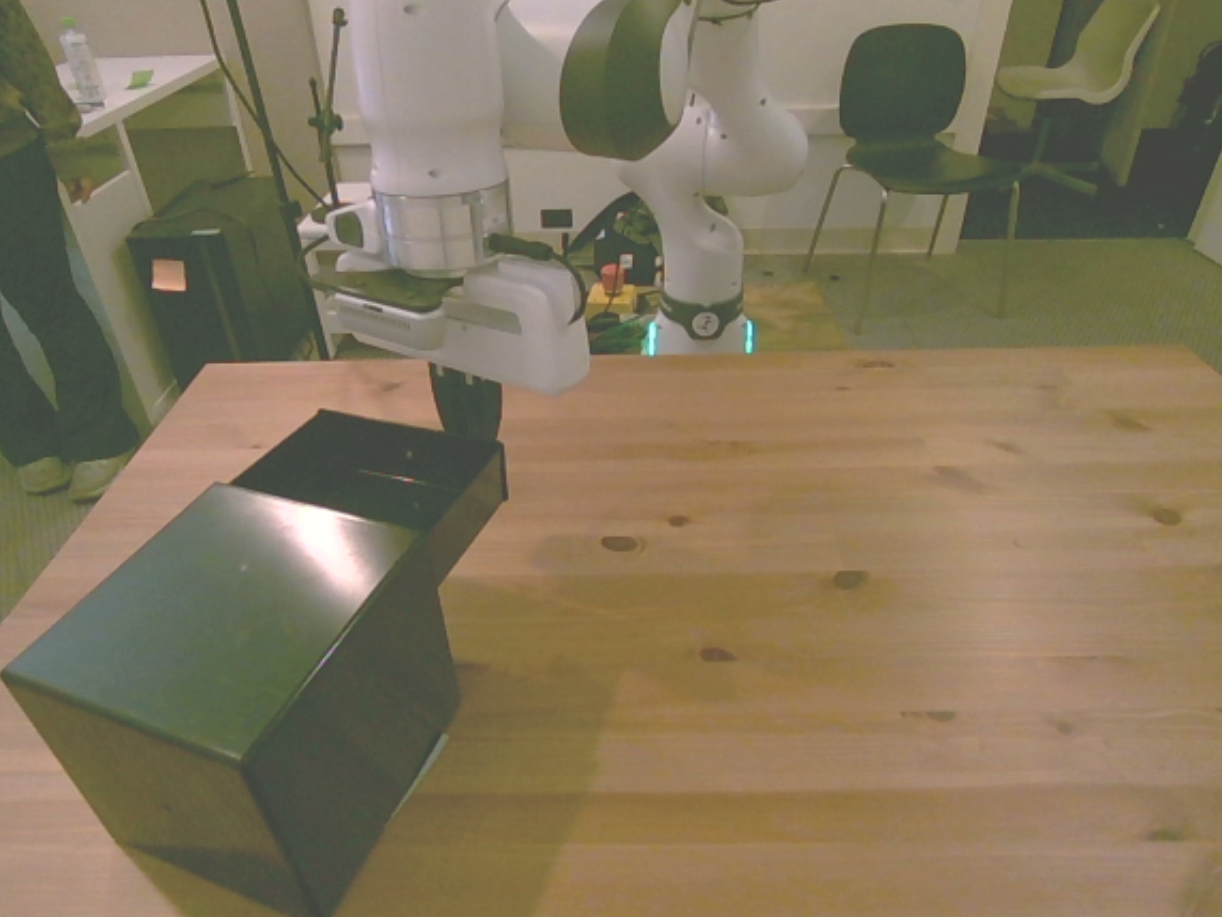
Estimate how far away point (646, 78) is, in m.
0.492
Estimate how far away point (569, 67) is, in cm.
49.9
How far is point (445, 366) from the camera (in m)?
0.582
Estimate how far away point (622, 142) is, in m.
0.515
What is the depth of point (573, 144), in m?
0.535
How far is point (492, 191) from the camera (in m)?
0.503
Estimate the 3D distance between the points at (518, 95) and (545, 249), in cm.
10.5
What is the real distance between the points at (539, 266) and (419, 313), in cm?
10.5
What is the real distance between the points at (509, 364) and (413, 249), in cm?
9.2
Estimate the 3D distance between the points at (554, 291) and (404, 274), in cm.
10.9
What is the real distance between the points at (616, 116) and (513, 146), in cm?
9.2
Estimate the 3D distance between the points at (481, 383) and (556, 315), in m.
0.094
